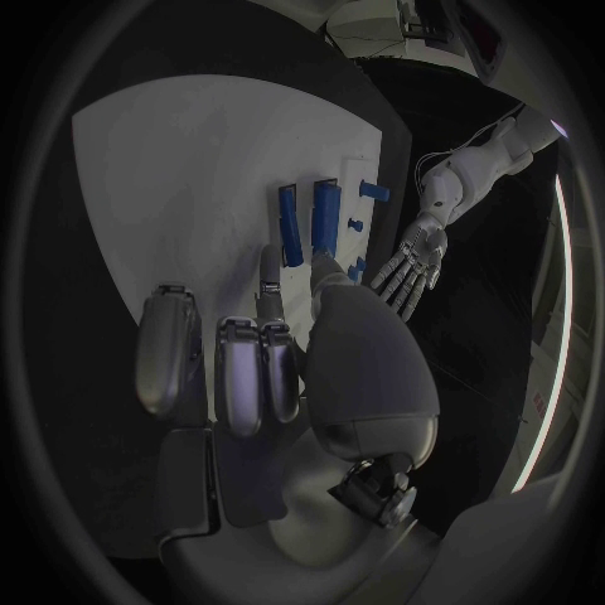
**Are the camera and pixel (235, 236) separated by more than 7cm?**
yes

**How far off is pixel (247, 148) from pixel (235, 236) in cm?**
5.4cm

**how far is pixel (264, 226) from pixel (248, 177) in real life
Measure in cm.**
3.7cm

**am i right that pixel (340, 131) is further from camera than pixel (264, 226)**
yes

